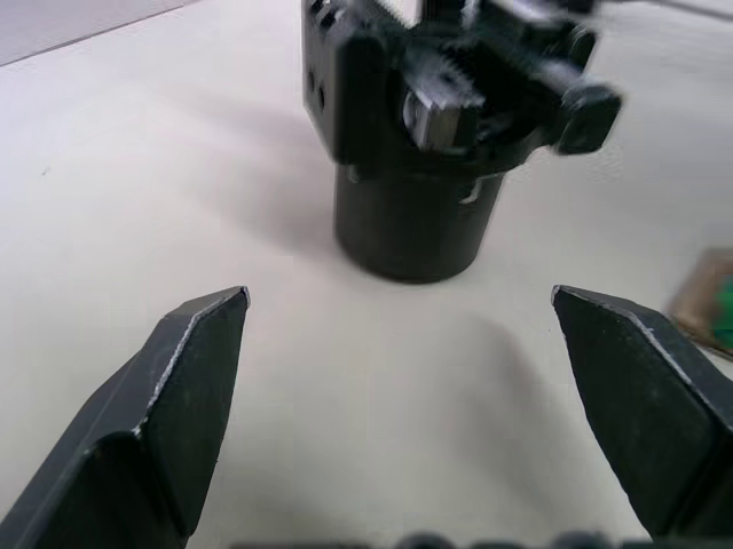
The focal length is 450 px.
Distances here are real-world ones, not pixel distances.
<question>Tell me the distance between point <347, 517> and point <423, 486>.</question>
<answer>About 1.7 centimeters.</answer>
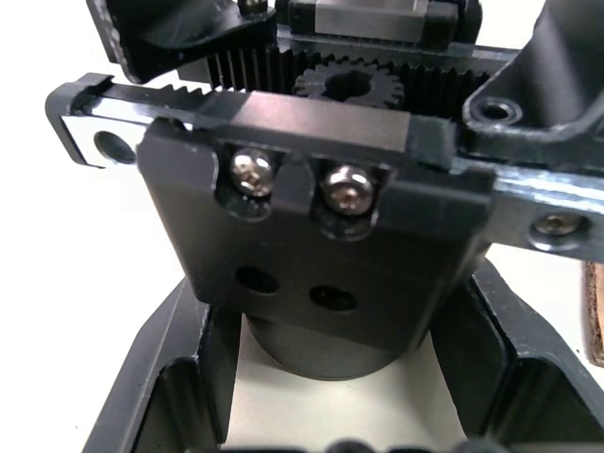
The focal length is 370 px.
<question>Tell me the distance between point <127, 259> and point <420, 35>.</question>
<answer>About 9.4 centimeters.</answer>
